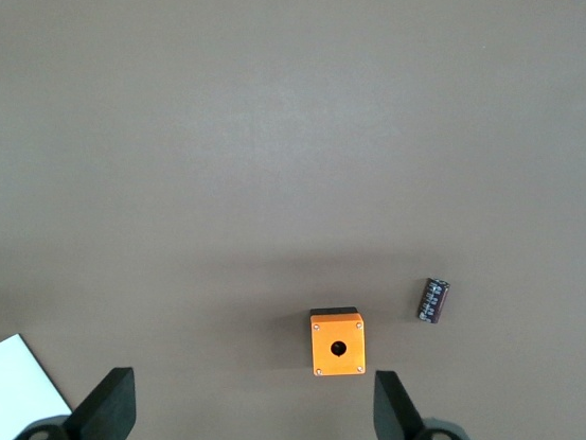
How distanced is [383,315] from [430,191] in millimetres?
200

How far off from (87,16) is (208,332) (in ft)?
1.616

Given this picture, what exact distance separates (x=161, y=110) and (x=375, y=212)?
34.5cm

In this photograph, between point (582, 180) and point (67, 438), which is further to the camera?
point (582, 180)

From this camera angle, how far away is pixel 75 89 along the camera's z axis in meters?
0.590

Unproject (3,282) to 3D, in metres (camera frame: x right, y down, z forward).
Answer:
(-0.450, 0.097, 0.621)

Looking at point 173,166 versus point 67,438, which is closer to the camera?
point 67,438

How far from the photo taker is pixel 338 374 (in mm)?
637

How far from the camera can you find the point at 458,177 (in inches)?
23.74

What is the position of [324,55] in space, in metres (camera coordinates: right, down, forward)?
(0.045, -0.232, 0.585)

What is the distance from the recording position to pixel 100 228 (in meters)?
0.612

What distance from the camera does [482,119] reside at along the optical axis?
0.594 metres

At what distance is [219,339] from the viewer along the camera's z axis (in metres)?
0.630

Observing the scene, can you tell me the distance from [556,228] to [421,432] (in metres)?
0.614

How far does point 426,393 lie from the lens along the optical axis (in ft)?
2.097

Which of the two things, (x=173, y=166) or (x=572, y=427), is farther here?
(x=572, y=427)

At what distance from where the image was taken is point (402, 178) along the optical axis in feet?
1.980

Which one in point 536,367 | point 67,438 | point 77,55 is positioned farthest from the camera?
point 536,367

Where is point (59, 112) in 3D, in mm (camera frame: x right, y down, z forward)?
(-341, -156, 594)

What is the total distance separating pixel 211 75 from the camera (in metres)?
0.588

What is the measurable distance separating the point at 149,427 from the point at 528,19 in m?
0.834

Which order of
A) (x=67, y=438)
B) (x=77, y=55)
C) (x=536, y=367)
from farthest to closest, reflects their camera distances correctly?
(x=536, y=367)
(x=77, y=55)
(x=67, y=438)

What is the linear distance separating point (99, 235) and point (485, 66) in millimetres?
616
